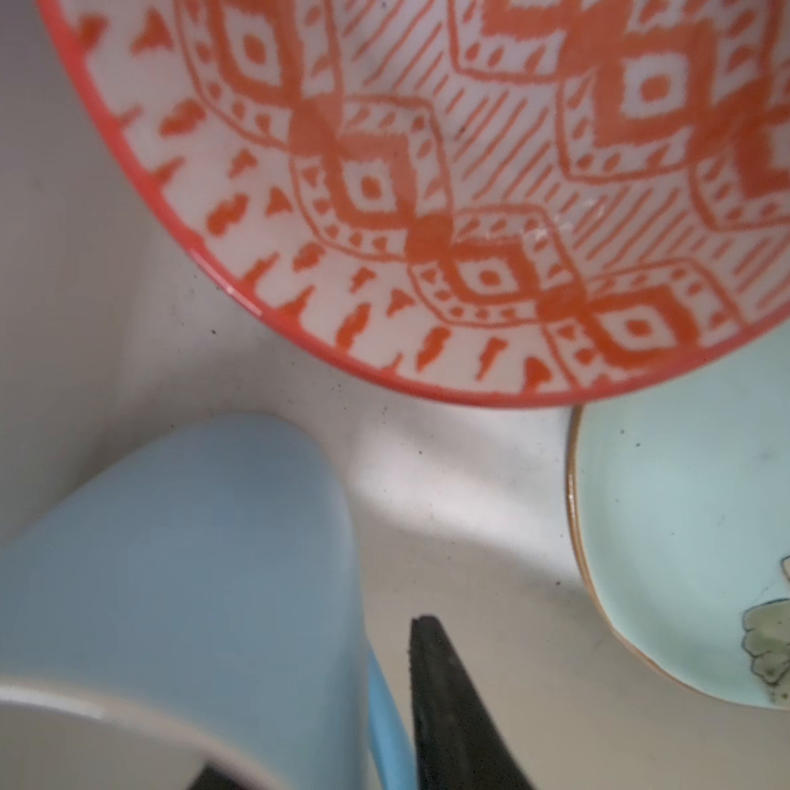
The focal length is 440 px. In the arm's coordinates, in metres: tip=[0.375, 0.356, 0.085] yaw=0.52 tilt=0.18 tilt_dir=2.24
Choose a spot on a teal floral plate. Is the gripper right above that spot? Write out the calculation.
Teal floral plate: pixel (779, 489)
Where the gripper would land: (361, 490)
Gap right in the image ≈ 0.141 m
Gap up in the image ≈ 0.005 m
Image right, in the arm's axes = (cos(yaw), sin(yaw)) = (cos(0.52), sin(0.52)) = (0.868, 0.497)
Image up, in the arm's axes = (-sin(yaw), cos(yaw)) = (-0.497, 0.868)
Move = gap right * image right + gap up * image up = 0.141 * (0.868, 0.497) + 0.005 * (-0.497, 0.868) = (0.120, 0.074) m
Goal = tip + move = (0.375, 0.356) + (0.120, 0.074) = (0.495, 0.430) m
Distance to move = sqrt(0.120^2 + 0.074^2) = 0.141 m
Lined up (within 0.02 m)? 0.141 >= 0.02, so no
